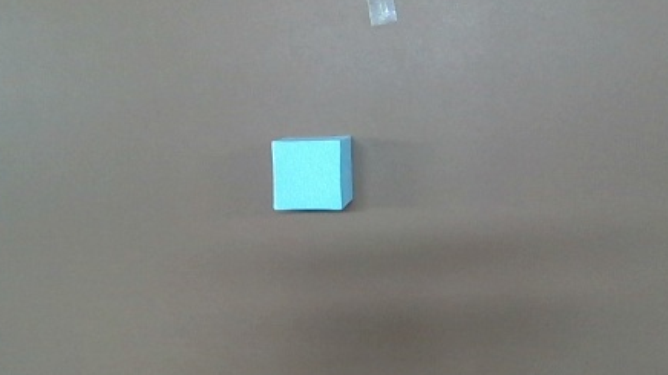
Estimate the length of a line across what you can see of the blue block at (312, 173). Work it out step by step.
Physical size: about 6.0 cm
Endpoints: (312, 138), (312, 210)
Apparent size = 210 - 138 = 72 px
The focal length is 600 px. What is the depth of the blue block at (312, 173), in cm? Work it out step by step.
Distance from the camera = focal length * physical size / apparent size = 600 * 6.0 / 72 = 50.0 cm
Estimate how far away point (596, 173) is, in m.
0.536
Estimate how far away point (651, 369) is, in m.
0.552
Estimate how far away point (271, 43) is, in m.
0.552
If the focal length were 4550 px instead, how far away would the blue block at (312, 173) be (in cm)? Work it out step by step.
Distance from the camera = focal length * physical size / apparent size = 4550 * 6.0 / 72 = 379.2 cm
